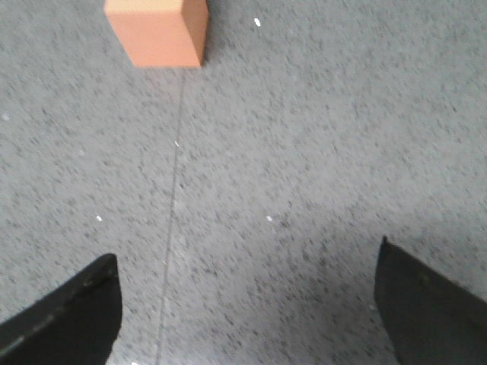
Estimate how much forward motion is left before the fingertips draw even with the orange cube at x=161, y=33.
About 0.212 metres.

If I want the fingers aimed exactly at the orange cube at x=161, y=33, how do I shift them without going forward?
Left by 0.066 metres; up by 0.070 metres.

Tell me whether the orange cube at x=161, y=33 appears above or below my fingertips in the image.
Above.

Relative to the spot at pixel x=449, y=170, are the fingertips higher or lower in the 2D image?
Lower.

